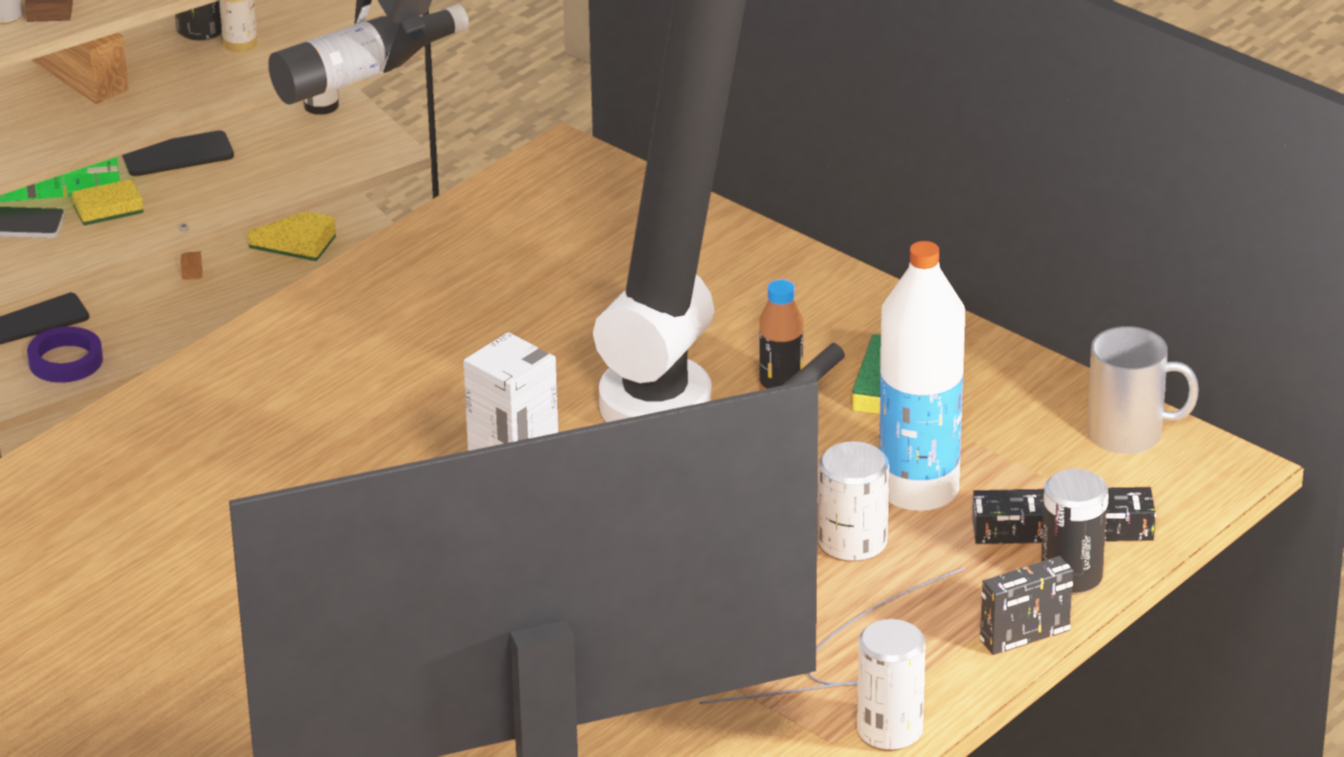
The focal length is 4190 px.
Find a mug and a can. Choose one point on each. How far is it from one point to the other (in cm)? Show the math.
Mug: at (1131, 390), depth ≈ 457.9 cm
Can: at (890, 684), depth ≈ 417.3 cm
Offset across the image ≈ 40.7 cm
Depth offset = 457.9 - 417.3 = 40.6 cm
Total distance = sqrt(offset across the image^2 + depth offset^2) = sqrt(40.7^2 + 40.6^2) = 57.5 cm
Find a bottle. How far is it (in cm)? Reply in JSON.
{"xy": [349, 55], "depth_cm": 459.0}
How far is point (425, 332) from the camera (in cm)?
483.9
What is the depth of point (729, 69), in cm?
439.4
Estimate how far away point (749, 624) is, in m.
4.04
